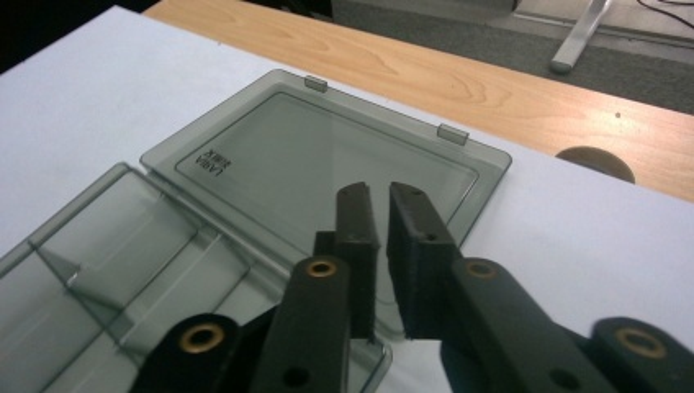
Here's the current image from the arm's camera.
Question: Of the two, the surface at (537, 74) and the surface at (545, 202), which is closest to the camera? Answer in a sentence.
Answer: Looking at the surface at (537, 74) and the surface at (545, 202), the camera sits closer to the surface at (545, 202).

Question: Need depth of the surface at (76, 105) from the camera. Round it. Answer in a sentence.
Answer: The distance from the camera to the surface at (76, 105) is 0.33 metres.

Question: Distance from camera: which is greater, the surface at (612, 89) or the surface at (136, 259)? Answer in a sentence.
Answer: Of the surface at (612, 89) and the surface at (136, 259), the more remote from the camera is the surface at (612, 89).

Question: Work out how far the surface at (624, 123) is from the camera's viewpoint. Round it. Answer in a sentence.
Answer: The surface at (624, 123) sits 0.26 metres from the camera.

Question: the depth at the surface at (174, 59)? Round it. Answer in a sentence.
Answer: The depth of the surface at (174, 59) is 0.36 metres.

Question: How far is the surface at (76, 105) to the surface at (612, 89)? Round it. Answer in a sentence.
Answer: The 3D distance between the surface at (76, 105) and the surface at (612, 89) comes to 1.36 metres.

